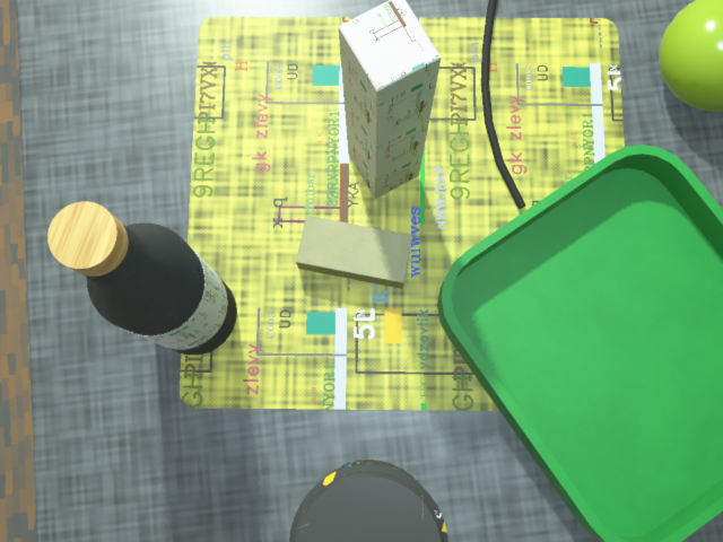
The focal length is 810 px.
Q: What is the distance between the camera and the block at (354, 252)?
Options: 156.0 cm | 79.0 cm | 56.2 cm | 111.0 cm
A: 56.2 cm
Q: camera distance: the bottle at (145, 279) less than point (236, 131)?
Options: No | Yes
A: Yes
Q: Can you see whether point (165, 132) or the box at (388, 93) is farther from the camera?
Options: the box at (388, 93) | point (165, 132)
A: point (165, 132)
Q: How far away does point (647, 129) sit from the point where this was shot?
Options: 28.5 cm | 127.4 cm | 60.3 cm
A: 60.3 cm
Q: Find the real distance, not the image one, between the block at (354, 252) and the bottle at (145, 279).
Options: 28.1 cm | 19.0 cm
A: 19.0 cm
Q: Please tell me the depth of point (702, 37) as seen from the camera.
Options: 111.5 cm | 26.5 cm | 12.9 cm | 54.3 cm
A: 54.3 cm
Q: Using depth, how far is point (647, 129) from the box at (388, 93)?
Options: 27.3 cm | 4.2 cm | 14.7 cm | 7.9 cm
A: 27.3 cm
Q: Distance between point (236, 131) and point (221, 487) please
Options: 40.8 cm | 25.6 cm
A: 25.6 cm
